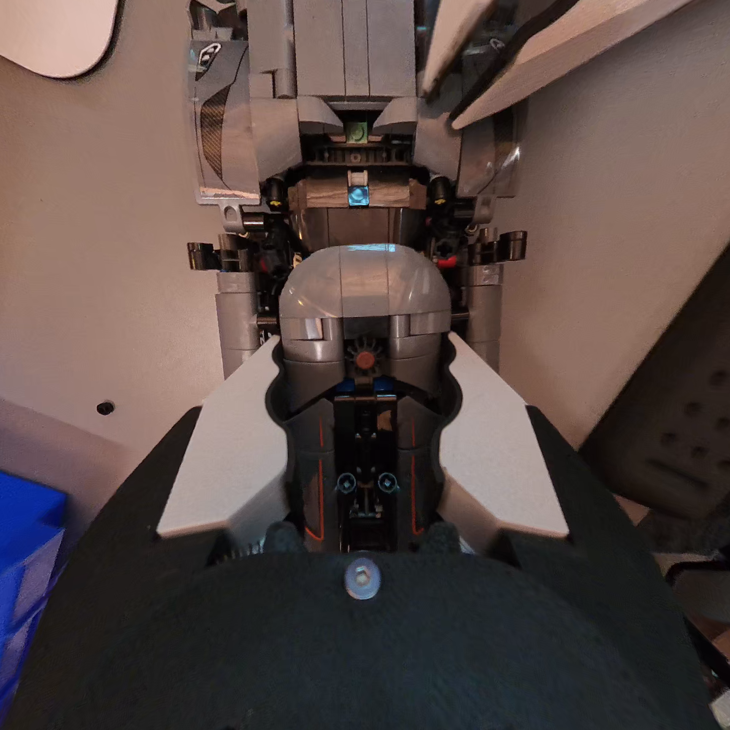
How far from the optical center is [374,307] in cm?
10.5

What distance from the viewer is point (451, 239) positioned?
127mm

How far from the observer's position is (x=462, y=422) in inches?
3.29

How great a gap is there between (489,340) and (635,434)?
13.6cm

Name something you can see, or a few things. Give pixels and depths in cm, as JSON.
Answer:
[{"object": "lego car", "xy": [356, 166], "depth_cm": 11.6}]

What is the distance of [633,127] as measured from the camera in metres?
0.156

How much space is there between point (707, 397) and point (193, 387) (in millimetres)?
306

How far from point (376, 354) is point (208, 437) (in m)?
0.060

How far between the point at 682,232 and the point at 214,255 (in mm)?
245

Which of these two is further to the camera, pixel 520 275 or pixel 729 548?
pixel 729 548

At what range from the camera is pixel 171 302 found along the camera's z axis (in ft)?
0.567

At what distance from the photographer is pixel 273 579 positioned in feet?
0.160

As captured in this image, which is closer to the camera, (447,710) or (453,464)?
(447,710)

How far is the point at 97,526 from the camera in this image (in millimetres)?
60

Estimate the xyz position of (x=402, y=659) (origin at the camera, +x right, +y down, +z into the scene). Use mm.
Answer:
(5, 39, 41)

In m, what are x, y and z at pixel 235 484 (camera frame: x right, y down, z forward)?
(-0.029, 0.027, 0.068)

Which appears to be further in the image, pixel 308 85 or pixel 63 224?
pixel 63 224

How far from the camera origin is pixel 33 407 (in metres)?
0.187
